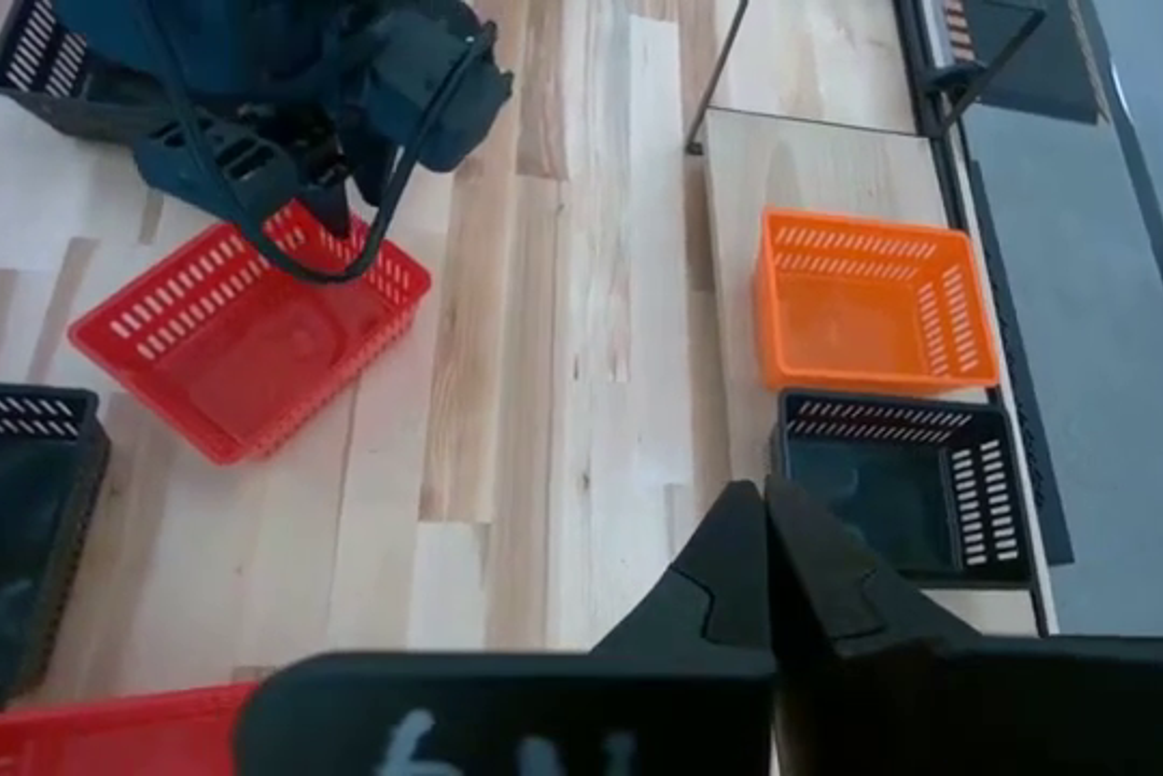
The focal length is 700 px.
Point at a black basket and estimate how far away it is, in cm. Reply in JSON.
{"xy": [48, 445], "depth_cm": 38.1}
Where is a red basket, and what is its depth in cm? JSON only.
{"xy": [233, 343], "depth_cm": 43.0}
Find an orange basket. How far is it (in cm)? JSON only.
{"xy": [871, 294], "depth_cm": 51.9}
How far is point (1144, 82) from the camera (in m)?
2.21
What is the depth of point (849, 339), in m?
0.50
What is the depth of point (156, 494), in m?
0.39
